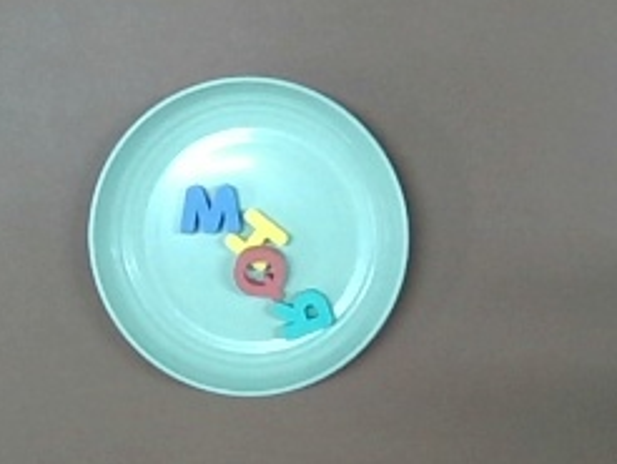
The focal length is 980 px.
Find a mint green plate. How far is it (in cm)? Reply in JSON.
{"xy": [297, 161], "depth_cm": 62.3}
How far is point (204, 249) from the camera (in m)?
0.627
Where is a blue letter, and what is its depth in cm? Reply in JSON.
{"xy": [209, 214], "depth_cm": 62.1}
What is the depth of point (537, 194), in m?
0.624
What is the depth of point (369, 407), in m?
0.634
